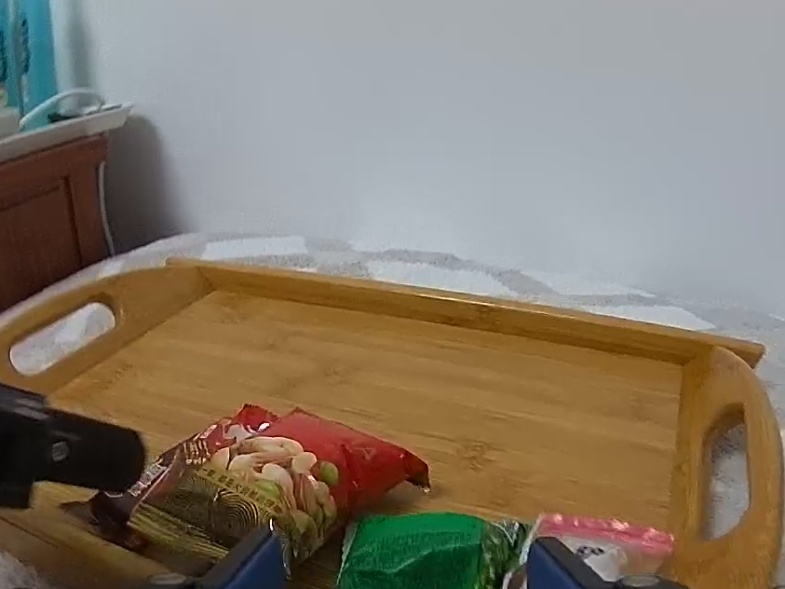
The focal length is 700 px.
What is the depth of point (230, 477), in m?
0.21
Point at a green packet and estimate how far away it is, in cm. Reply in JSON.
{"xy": [423, 572], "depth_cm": 18.7}
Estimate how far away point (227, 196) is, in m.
0.67
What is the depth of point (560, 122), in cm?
52.6
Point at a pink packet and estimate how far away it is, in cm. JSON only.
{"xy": [614, 547], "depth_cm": 19.4}
